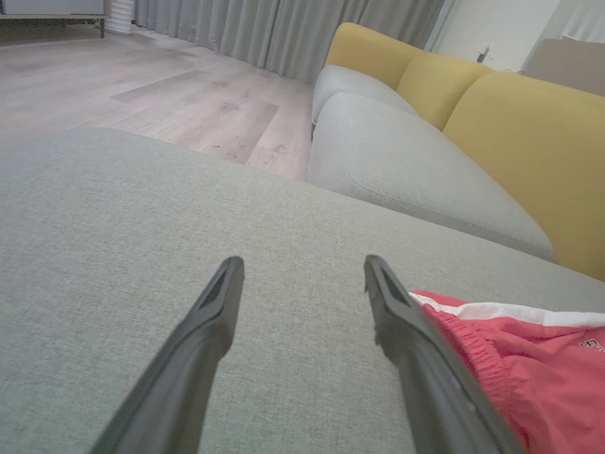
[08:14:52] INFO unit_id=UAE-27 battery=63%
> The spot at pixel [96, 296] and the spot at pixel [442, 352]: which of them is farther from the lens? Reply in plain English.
When the spot at pixel [96, 296] and the spot at pixel [442, 352] are compared by camera distance, the farther is the spot at pixel [96, 296].
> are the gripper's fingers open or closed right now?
open
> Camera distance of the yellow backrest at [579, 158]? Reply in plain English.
The range from the camera to the yellow backrest at [579, 158] is 77.2 centimetres.
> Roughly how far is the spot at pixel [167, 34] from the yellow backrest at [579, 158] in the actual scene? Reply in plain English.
The distance separating the spot at pixel [167, 34] and the yellow backrest at [579, 158] is roughly 392.8 centimetres.
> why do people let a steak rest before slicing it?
resting helps the meat hold onto its juices when you cut it.
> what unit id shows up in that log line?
the unit id in the log line is UAE-27.
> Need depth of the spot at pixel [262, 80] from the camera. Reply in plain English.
From the viewpoint of this photo, the spot at pixel [262, 80] is 290.3 centimetres away.
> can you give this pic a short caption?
gripper over a grey surface beside a sofa
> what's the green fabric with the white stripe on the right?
the fabric with the white stripe is actually pinkish red, not green.
